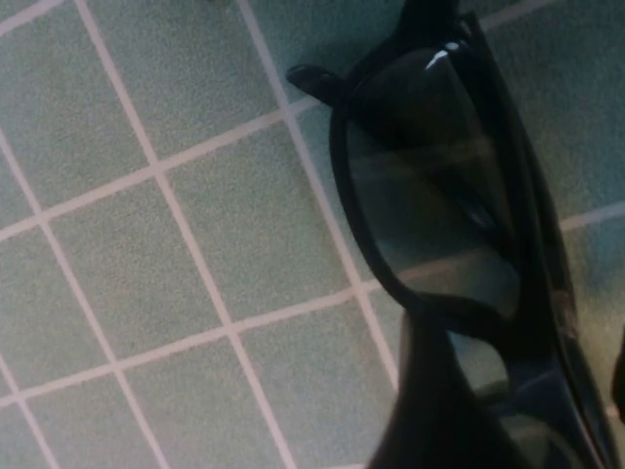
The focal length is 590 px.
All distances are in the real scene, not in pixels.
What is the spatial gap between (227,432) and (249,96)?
105mm

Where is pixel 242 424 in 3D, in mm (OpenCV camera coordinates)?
(-21, 56, 188)

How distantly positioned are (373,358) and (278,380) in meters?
0.03

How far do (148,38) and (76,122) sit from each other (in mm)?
36

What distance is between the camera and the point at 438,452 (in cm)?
6.8

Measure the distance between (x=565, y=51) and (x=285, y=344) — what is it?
0.11 metres

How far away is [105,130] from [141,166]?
0.02 m

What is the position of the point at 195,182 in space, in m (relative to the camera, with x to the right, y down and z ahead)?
(-0.034, -0.019, 0.175)

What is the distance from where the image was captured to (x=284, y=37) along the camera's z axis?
6.06 inches

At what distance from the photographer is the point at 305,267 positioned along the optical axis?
166 millimetres

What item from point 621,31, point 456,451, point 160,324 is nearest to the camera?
point 456,451

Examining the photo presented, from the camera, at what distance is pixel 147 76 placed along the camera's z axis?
170 millimetres

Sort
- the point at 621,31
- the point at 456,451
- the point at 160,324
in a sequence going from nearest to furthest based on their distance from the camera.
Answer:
the point at 456,451, the point at 621,31, the point at 160,324

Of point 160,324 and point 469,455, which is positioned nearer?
point 469,455

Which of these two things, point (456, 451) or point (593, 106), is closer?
point (456, 451)

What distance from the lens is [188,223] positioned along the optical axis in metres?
0.17

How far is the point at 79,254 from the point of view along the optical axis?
18.9 cm

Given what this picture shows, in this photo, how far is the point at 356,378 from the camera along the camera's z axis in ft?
0.57

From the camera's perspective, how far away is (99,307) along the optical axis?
0.630ft

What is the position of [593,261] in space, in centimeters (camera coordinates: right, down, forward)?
(6.9, 0.3, 14.6)

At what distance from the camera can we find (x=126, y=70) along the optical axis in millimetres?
173

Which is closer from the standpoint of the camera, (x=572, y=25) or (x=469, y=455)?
(x=469, y=455)

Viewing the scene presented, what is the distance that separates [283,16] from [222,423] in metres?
0.12
